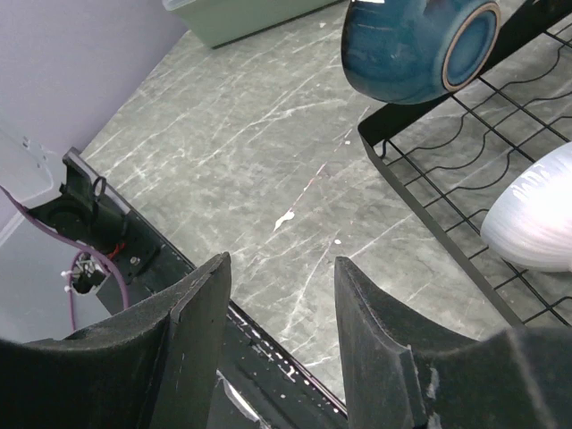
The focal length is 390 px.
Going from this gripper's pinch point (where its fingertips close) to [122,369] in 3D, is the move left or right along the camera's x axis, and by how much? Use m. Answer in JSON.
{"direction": "left", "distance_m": 0.022}

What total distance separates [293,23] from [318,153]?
0.297m

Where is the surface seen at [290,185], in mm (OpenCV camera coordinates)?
(5, -39, 527)

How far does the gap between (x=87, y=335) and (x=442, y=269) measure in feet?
1.252

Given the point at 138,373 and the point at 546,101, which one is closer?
the point at 138,373

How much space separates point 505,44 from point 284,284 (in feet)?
1.220

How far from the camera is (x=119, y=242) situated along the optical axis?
0.600m

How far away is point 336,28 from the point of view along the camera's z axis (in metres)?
0.629

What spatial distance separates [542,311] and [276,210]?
0.315m

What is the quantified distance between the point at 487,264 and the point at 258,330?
0.259m

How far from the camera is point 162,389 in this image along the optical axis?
74 millimetres

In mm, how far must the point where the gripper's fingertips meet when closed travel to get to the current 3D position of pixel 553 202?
228

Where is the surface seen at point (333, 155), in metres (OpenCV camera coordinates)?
(0.064, -0.079, 0.518)

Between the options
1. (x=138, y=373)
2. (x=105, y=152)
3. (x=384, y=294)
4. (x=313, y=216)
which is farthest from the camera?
(x=105, y=152)

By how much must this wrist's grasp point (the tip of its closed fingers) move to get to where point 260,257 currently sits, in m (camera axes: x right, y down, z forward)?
(-0.031, 0.037, 0.347)

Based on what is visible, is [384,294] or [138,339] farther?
[384,294]

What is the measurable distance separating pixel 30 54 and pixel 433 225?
72.2 cm

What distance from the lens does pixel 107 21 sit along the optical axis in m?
0.732

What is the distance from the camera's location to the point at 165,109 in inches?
28.76

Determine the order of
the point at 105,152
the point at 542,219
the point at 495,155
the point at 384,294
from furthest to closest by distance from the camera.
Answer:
the point at 105,152 > the point at 495,155 > the point at 542,219 > the point at 384,294

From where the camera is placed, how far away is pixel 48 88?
0.719m

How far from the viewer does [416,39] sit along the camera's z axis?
9.78 inches

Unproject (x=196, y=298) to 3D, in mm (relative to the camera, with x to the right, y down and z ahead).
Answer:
(-23, 21, 98)

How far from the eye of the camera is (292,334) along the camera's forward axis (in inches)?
17.09

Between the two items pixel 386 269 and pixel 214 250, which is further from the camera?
pixel 214 250

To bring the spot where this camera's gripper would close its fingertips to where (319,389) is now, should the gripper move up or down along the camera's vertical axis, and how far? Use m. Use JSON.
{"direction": "down", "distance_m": 0.161}

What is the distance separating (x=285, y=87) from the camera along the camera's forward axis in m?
0.618
